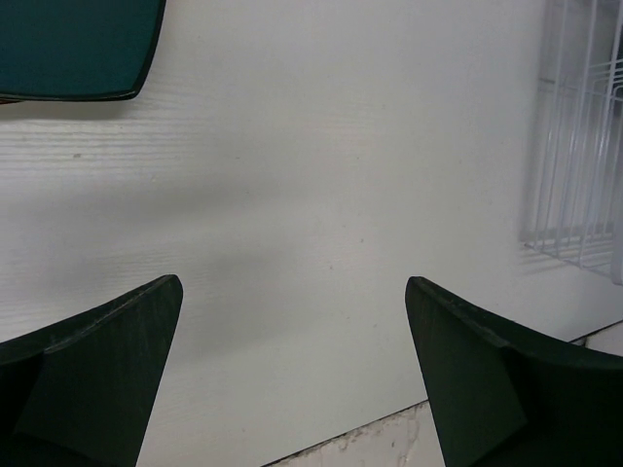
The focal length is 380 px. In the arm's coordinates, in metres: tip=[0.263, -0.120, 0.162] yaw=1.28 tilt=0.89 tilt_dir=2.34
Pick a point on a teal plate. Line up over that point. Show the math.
Teal plate: pixel (79, 50)
Where the gripper would land: (196, 238)
Error right in the picture ≈ -0.065 m
Error up in the picture ≈ 0.104 m
Picture right, in the arm's axes = (cos(yaw), sin(yaw)) = (cos(1.28), sin(1.28)) = (0.287, 0.958)
Picture up, in the arm's axes = (-sin(yaw), cos(yaw)) = (-0.958, 0.287)
Move = error right · picture right + error up · picture up = -0.065 · (0.287, 0.958) + 0.104 · (-0.958, 0.287) = (-0.118, -0.032) m
Target = tip + move = (0.263, -0.120) + (-0.118, -0.032) = (0.145, -0.152) m
Length of the move = √((-0.118)² + (-0.032)²) = 0.122 m
Lined up already (within 0.02 m)? 0.122 ≥ 0.02, so no
